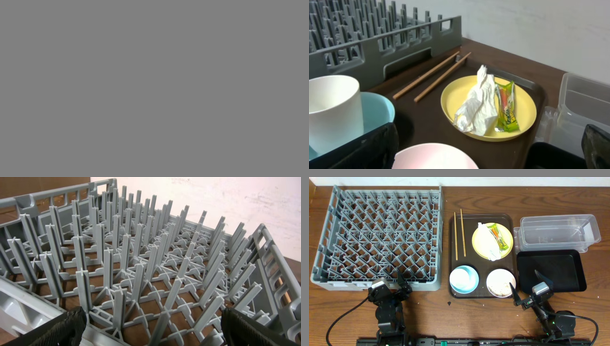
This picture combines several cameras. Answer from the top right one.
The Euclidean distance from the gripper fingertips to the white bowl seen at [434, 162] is 17.4 cm.
